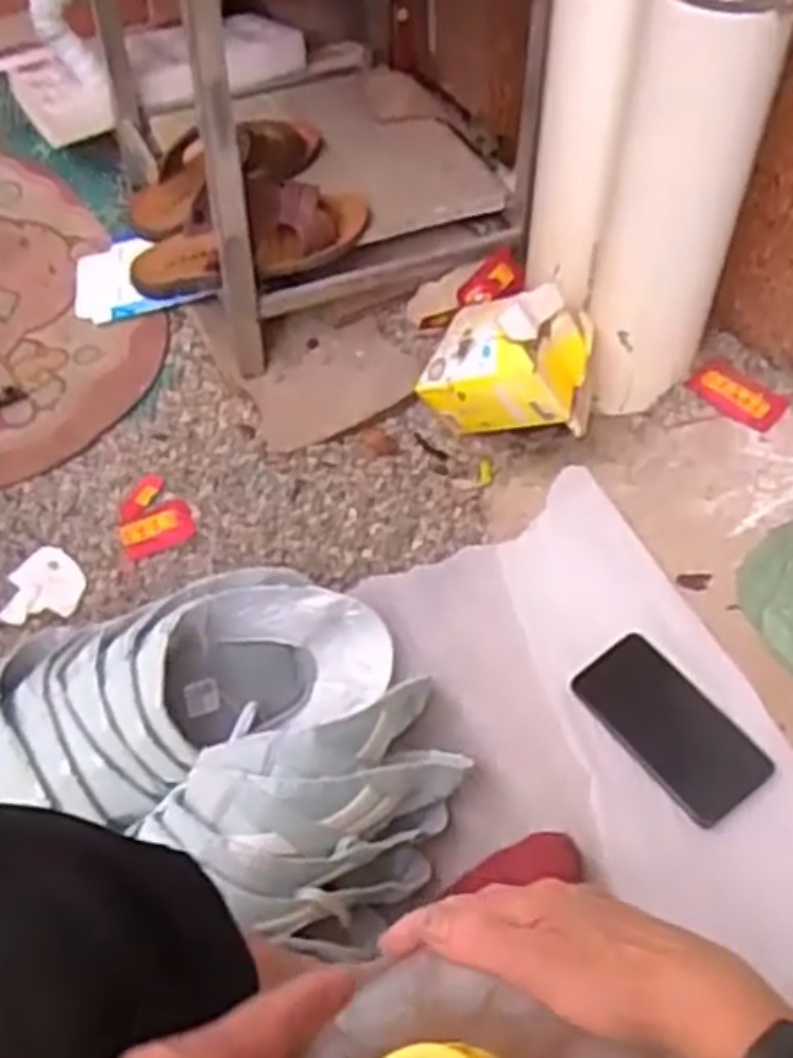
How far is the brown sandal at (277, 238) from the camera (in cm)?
102.3
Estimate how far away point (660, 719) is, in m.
0.802
